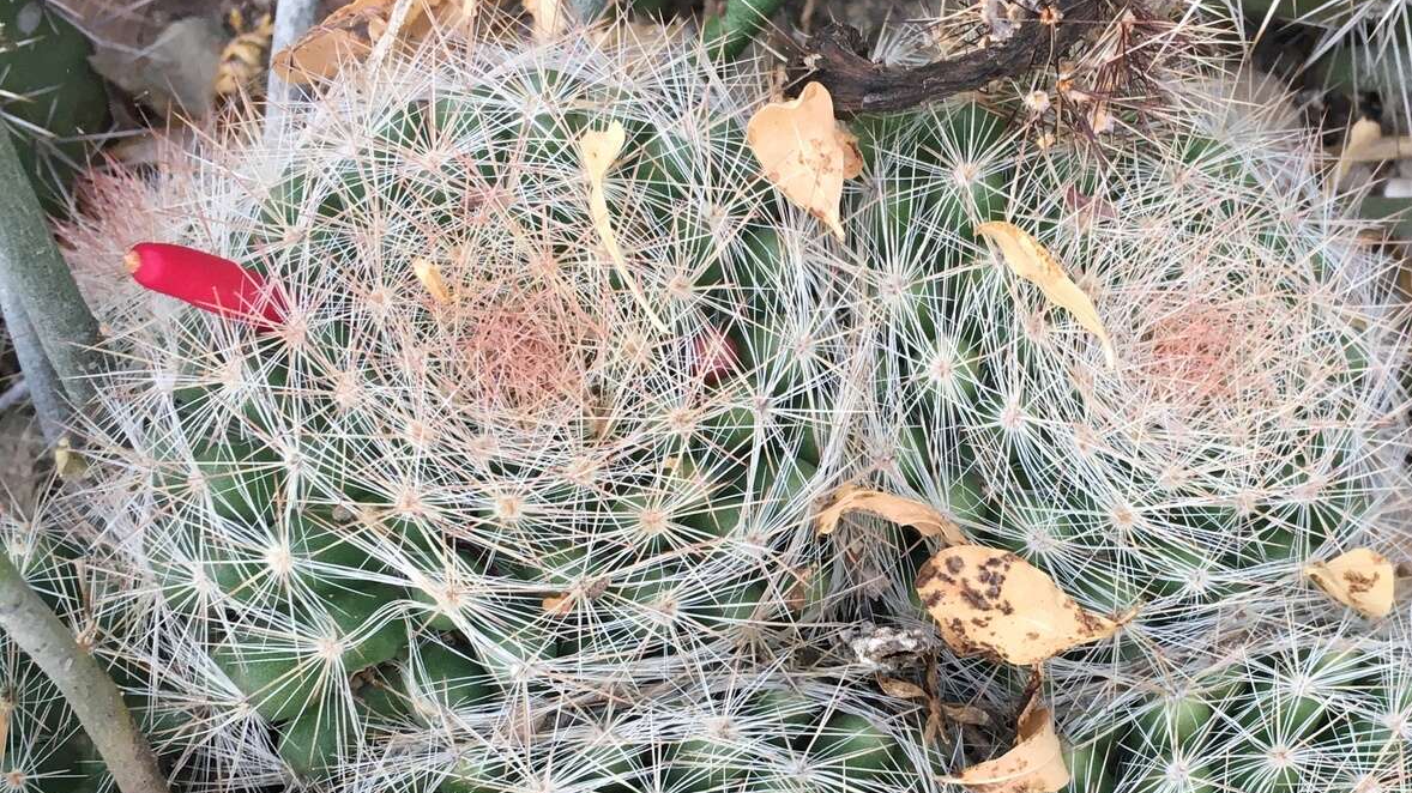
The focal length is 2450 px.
I'd like to know the distance between point (921, 734) and the green cactus body near (460, 395). Use mm.
My estimate is 60 millimeters.

How far off is the green cactus body near (460, 395) from whoever took this picture (mm)?
It's 236 millimeters away.

Estimate the camera's range to point (303, 686). Use mm.
Roughly 249 millimeters.

In this picture, how far from the camera is point (921, 734) (mm)?
259 millimeters, roughly.

